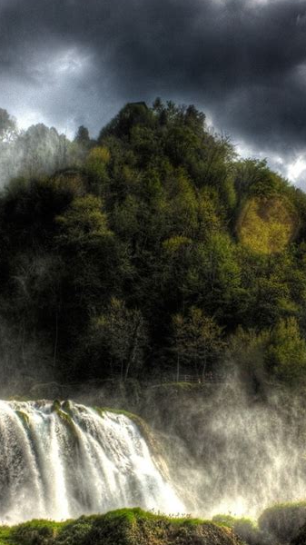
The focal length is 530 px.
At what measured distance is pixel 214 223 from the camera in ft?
189

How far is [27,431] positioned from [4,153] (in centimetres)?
6458

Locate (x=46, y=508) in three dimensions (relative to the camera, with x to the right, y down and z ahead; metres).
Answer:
(-3.96, 8.79, 19.58)

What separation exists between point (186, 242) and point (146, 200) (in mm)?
9703

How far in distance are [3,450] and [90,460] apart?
3984 millimetres

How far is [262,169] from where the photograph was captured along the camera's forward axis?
231ft

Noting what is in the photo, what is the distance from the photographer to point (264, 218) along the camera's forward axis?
65.8 m

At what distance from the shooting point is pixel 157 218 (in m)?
55.3

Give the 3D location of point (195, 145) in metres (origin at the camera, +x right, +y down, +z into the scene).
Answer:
(5.74, -16.94, 72.26)

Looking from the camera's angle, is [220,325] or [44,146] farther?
[44,146]

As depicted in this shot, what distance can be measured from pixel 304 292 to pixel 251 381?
1570 cm

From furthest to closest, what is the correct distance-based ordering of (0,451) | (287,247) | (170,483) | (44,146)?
(44,146)
(287,247)
(170,483)
(0,451)

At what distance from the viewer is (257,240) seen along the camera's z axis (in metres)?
60.8

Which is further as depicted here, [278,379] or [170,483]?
[278,379]

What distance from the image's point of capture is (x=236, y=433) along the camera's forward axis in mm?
31869

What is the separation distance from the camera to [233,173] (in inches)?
2761

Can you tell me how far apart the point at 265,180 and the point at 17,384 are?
42670 mm

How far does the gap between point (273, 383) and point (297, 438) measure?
4.07 m

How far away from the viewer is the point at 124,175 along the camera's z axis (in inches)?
2432

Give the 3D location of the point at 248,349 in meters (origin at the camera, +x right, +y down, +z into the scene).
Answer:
(6.90, 5.55, 38.20)

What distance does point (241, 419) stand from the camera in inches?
1289

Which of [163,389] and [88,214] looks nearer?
[163,389]

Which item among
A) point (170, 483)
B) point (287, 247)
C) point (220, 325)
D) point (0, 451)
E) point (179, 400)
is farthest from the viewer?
point (287, 247)
